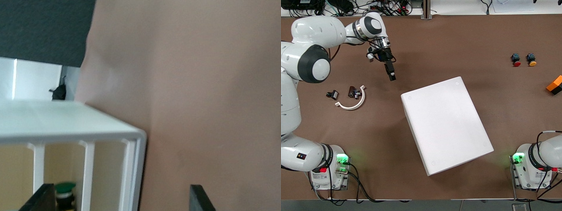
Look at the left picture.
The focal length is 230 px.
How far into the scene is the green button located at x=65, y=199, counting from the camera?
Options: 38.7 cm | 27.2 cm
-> 38.7 cm
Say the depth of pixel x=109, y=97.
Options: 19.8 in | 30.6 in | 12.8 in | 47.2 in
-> 19.8 in
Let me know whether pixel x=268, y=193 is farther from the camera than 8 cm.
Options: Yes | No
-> Yes
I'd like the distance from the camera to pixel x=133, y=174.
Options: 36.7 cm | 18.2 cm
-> 36.7 cm
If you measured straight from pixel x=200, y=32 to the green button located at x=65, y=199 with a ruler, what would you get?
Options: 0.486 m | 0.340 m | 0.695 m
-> 0.340 m
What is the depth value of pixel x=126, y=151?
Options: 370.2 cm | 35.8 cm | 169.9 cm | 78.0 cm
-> 35.8 cm
